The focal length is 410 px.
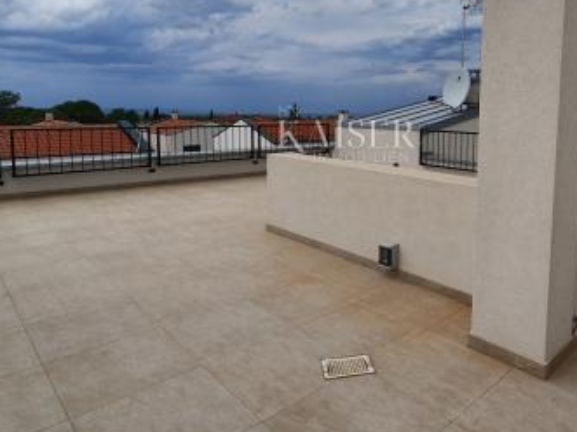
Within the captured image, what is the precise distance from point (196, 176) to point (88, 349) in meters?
5.94

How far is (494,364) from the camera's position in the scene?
97.9 inches

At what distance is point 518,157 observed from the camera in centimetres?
209

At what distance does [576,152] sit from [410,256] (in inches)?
70.5

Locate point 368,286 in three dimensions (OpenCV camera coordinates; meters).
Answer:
(0.74, 0.59, 3.69)

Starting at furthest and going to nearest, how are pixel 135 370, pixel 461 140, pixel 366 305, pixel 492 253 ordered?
pixel 461 140, pixel 366 305, pixel 135 370, pixel 492 253

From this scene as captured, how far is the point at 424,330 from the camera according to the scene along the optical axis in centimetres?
296

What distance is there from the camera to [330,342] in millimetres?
2909

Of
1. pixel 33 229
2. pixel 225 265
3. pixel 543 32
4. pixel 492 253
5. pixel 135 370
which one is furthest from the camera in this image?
pixel 33 229

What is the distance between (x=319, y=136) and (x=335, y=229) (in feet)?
24.6

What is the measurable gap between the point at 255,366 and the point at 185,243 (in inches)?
105

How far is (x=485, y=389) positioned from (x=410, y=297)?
1.20m

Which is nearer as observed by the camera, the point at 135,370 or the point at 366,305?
the point at 135,370

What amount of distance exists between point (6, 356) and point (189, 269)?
149 centimetres

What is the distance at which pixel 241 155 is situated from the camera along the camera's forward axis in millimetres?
9678

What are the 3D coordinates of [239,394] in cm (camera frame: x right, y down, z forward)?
(-21, 92, 250)

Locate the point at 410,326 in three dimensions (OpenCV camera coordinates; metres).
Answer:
(0.91, 0.78, 3.02)

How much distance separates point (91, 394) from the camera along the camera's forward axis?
265cm

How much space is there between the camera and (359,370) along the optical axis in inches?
101

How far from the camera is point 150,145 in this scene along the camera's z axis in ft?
28.3

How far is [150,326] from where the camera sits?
334cm

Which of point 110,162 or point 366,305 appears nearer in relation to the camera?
point 366,305

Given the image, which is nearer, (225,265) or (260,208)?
(225,265)
